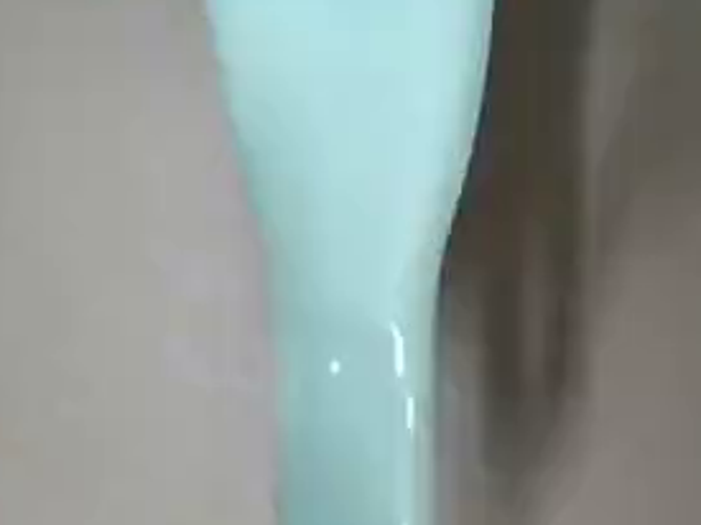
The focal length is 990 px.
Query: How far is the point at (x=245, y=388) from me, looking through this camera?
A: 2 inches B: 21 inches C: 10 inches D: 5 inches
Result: C
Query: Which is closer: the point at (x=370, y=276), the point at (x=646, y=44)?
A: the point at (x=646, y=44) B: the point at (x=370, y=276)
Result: B
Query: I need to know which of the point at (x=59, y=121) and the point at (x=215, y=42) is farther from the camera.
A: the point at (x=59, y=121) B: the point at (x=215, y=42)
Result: A
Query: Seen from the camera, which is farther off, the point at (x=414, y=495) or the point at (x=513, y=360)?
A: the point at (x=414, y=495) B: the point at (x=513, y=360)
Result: B
